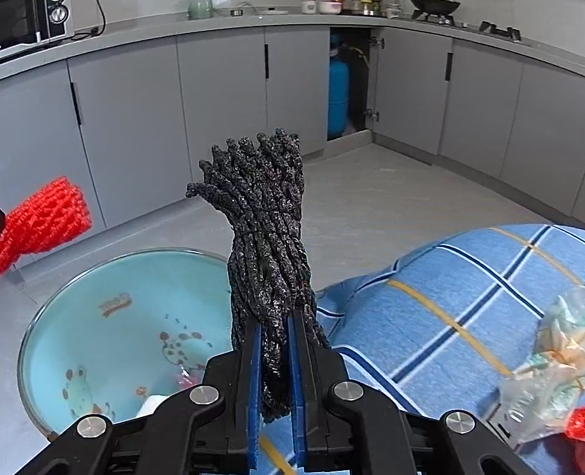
Q1. Depth estimate for the basin at (x=97, y=318), please.
Options: 0.1 metres | 0.7 metres | 0.2 metres | 0.3 metres
A1. 0.3 metres

Q2. Which one's nearer, point (x=10, y=306) or point (x=377, y=110)?
Options: point (x=377, y=110) | point (x=10, y=306)
A2. point (x=10, y=306)

Q3. Is point (x=127, y=440) less than 0.11 metres away from where the picture was taken?
Options: Yes | No
A3. Yes

Q4. Depth reading at point (x=154, y=214)?
Options: 1.4 metres | 2.6 metres
A4. 1.4 metres

Q5. Which has the lower depth value, point (x=72, y=250) or point (x=531, y=30)?
Options: point (x=531, y=30) | point (x=72, y=250)
A5. point (x=72, y=250)

Q6. Point (x=195, y=85) — depth?
Options: 1.2 metres | 0.9 metres | 1.7 metres | 0.6 metres
A6. 1.2 metres

